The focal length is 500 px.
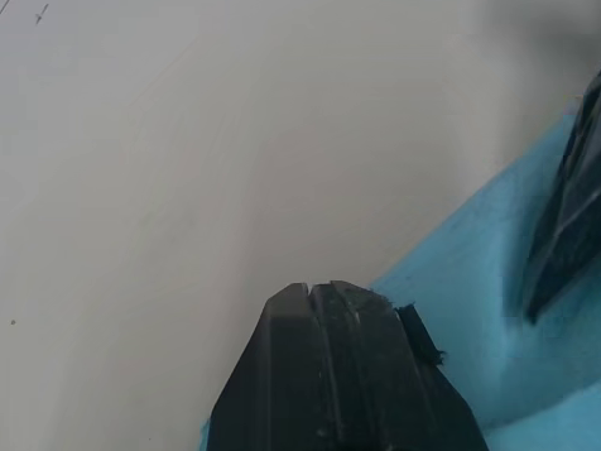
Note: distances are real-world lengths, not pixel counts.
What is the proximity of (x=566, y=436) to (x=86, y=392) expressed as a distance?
9.2cm

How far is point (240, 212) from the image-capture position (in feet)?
0.395

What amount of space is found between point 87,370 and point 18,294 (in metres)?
0.033

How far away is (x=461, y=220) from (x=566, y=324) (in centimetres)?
2.7

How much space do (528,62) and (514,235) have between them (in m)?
0.054

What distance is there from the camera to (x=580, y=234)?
75mm

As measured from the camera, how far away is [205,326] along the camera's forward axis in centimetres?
10.7

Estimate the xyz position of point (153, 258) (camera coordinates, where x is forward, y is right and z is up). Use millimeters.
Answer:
(120, -36, -8)

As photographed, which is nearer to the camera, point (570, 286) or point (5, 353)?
point (570, 286)

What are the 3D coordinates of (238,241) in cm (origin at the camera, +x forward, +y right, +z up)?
(11.6, -1.5, -0.4)

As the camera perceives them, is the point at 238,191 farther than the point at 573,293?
Yes

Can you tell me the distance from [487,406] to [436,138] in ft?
0.201

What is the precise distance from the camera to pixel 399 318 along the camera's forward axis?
73 mm

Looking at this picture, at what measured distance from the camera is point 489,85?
0.121m

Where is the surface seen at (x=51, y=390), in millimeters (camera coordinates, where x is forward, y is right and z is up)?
(107, -56, -37)

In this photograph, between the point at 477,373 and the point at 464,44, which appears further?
the point at 464,44

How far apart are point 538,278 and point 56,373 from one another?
3.99 inches

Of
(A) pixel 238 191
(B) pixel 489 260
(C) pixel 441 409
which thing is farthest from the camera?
(A) pixel 238 191

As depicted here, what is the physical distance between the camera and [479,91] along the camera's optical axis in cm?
12.0

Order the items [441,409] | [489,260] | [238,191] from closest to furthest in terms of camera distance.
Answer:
[441,409], [489,260], [238,191]

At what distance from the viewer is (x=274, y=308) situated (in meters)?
0.074

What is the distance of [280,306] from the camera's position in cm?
7.5

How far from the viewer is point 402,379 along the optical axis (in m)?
0.063
